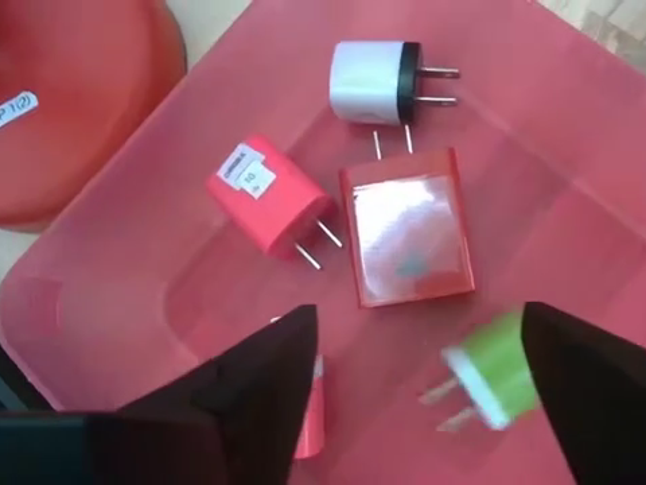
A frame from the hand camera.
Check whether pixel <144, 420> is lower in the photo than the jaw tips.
yes
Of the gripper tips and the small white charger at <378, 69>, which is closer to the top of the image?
the small white charger at <378, 69>
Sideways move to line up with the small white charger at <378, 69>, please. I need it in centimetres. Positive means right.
-1.3
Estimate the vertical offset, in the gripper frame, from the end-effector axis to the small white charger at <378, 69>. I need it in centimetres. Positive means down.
-6.3
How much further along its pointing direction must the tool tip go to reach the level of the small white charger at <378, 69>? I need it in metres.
0.093
